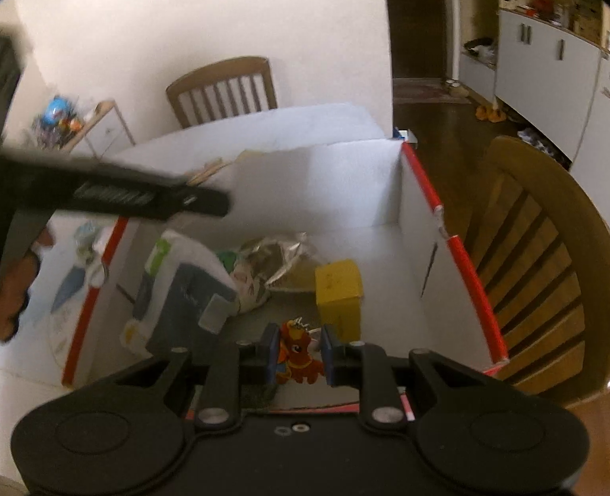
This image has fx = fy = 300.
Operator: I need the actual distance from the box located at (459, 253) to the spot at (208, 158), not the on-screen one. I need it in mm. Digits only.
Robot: 470
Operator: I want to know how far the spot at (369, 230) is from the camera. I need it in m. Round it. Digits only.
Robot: 0.33
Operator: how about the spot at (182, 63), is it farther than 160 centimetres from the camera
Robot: No.
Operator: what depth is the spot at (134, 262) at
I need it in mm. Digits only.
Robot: 257
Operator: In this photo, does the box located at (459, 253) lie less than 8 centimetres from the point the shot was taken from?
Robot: No.
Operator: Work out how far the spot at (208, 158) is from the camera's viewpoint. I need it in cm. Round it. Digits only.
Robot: 51
